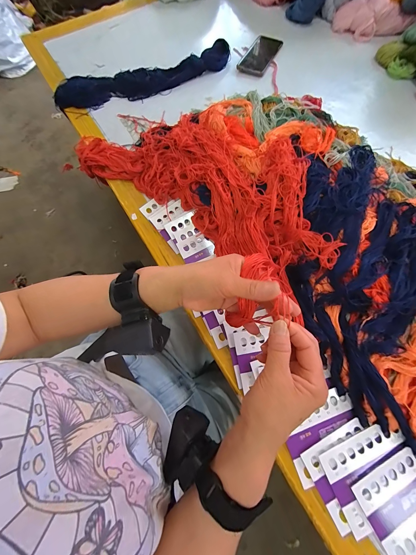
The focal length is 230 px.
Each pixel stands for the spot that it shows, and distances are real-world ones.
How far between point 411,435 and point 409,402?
36mm

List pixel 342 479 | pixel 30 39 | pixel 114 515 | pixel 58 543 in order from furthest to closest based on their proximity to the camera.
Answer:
pixel 30 39
pixel 342 479
pixel 114 515
pixel 58 543

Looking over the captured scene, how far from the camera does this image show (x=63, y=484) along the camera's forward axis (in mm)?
181

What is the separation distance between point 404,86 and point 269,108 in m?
0.412

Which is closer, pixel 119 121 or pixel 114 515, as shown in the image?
pixel 114 515

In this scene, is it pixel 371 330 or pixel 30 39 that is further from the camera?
pixel 30 39

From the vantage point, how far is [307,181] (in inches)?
13.17

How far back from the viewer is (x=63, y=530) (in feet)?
0.531

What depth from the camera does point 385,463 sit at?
31.5 centimetres

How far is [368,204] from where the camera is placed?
1.109 ft

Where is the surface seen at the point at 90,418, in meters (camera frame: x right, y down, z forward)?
(-0.096, 0.112, 0.213)

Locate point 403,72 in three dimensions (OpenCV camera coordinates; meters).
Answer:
(0.483, -0.508, 0.503)

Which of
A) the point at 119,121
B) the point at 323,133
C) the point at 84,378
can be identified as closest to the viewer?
the point at 84,378

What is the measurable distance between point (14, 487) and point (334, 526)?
13.51 inches

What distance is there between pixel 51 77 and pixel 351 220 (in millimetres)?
975

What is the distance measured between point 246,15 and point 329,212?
33.58 inches

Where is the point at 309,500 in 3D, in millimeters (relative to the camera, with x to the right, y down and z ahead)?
(123, 260, 316)

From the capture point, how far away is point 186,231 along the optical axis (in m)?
0.413

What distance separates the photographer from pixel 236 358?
35.7 centimetres

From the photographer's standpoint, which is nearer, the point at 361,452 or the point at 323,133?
the point at 361,452

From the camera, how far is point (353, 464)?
31.7 centimetres

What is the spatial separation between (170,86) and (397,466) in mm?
818

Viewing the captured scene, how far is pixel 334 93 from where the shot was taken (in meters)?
0.523
